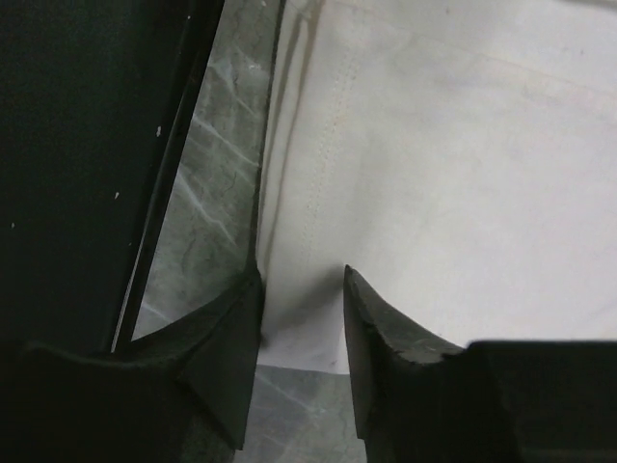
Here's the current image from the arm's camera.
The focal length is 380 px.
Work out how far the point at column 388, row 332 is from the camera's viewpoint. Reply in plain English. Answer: The distance from the camera to the point at column 388, row 332 comes out to 8.4 centimetres.
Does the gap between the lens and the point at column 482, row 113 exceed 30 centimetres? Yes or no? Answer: No.
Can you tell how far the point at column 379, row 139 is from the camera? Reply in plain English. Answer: In this image, the depth of the point at column 379, row 139 is roughly 14.1 centimetres.
